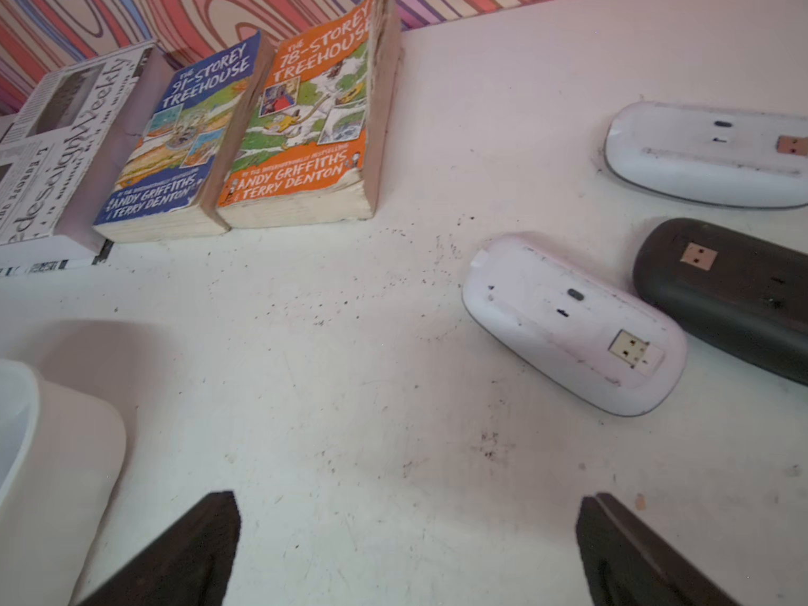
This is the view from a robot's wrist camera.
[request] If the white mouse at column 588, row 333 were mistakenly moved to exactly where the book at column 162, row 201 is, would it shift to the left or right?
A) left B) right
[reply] A
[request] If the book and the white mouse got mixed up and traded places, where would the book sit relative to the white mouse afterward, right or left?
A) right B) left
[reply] A
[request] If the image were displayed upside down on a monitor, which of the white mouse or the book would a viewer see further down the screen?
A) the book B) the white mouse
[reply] A
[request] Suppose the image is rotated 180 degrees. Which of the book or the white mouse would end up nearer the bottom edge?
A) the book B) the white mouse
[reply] A
